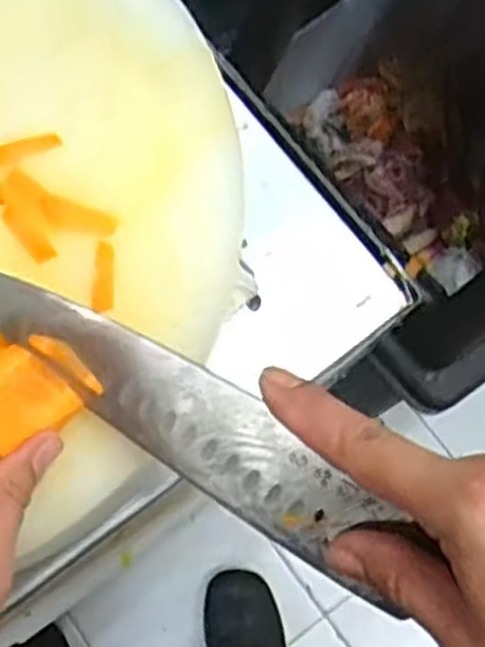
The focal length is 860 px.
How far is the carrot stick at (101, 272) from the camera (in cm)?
37.9
